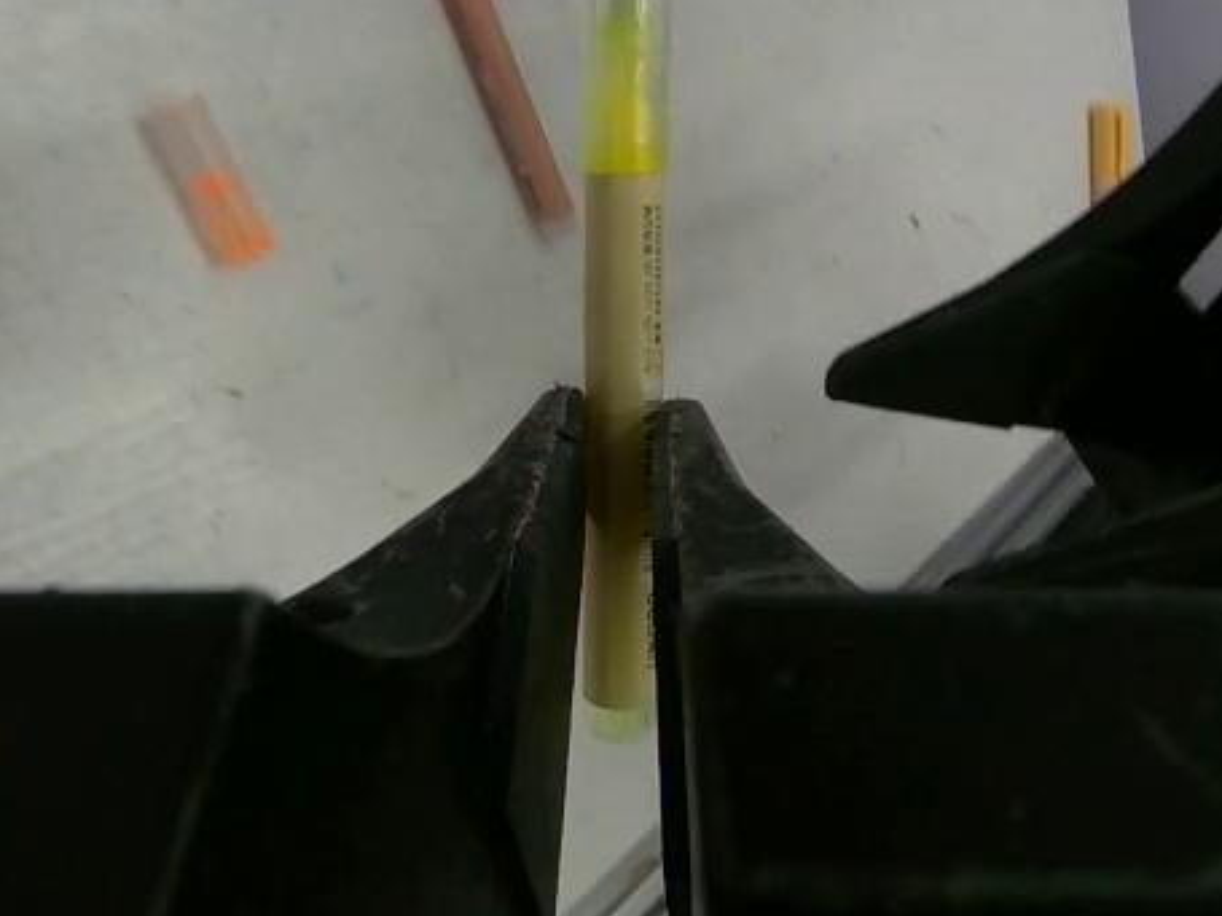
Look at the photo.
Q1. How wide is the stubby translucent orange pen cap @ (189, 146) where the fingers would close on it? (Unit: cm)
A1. About 1.5 centimeters.

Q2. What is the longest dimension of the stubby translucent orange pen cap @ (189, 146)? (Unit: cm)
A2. About 4.1 centimeters.

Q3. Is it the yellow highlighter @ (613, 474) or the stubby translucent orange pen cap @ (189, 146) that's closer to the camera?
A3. The yellow highlighter.

